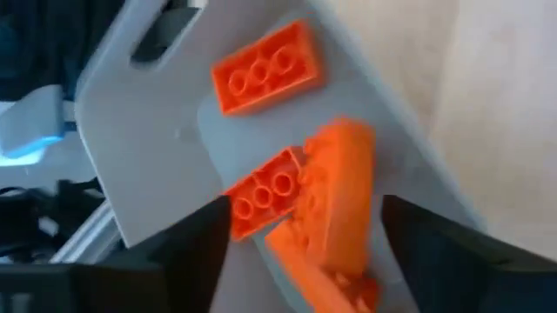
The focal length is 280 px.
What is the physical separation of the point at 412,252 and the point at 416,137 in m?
0.078

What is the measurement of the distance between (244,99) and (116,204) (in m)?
0.098

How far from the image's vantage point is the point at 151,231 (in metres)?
0.168

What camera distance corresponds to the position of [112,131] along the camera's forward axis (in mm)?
182

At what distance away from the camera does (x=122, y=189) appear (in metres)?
0.170

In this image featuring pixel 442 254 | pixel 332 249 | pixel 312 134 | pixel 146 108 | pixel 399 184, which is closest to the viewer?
pixel 442 254

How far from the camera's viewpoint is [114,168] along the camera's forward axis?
0.173 metres

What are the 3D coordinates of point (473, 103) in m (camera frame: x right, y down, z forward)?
(0.091, -0.026, 0.132)

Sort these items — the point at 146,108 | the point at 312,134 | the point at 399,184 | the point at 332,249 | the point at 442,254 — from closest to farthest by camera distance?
1. the point at 442,254
2. the point at 332,249
3. the point at 399,184
4. the point at 312,134
5. the point at 146,108

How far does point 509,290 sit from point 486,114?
103 millimetres

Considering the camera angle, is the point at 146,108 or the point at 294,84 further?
the point at 146,108

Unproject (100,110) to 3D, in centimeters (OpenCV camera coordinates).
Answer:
(-11.4, -3.0, 17.7)

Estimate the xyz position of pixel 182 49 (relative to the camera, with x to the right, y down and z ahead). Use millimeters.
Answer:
(-62, -69, 177)

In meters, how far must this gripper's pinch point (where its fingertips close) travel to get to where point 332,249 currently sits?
0.023

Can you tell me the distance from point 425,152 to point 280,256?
0.091 m

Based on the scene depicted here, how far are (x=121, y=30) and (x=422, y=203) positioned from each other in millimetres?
182

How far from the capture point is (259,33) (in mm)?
191

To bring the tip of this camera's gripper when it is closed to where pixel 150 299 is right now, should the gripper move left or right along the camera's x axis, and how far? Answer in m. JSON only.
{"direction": "left", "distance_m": 0.035}

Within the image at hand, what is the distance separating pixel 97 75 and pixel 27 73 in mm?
427

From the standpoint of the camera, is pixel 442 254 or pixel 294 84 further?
pixel 294 84

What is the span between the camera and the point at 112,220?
20.0cm

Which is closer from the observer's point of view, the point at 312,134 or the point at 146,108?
the point at 312,134

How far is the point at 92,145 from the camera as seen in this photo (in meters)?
0.171

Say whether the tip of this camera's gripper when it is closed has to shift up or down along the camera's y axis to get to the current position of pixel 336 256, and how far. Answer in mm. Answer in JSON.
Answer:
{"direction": "down", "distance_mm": 22}

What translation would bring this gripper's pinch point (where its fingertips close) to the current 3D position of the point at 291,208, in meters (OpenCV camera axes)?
(-0.004, 0.009, 0.047)

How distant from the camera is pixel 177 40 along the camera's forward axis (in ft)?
0.566

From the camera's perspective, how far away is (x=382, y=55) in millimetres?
152
